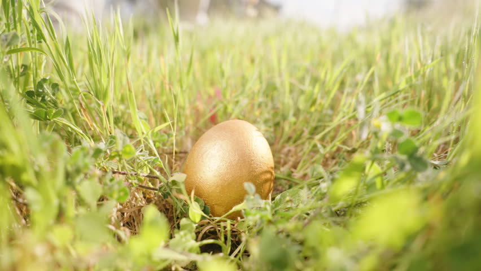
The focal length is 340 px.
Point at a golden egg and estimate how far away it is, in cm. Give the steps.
Pixel: (228, 166)
Edges: (200, 197), (260, 132)
Size in pixels = sqrt((260 - 200)**2 + (197 - 132)**2) = 88 px
Physical size ~ 4.5 cm
Distance = focal length * physical size / size in pixels = 340 * 4.5 / 88 = 17.4 cm
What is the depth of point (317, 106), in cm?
23.8
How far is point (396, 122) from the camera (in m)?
0.120
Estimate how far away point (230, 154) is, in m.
0.170
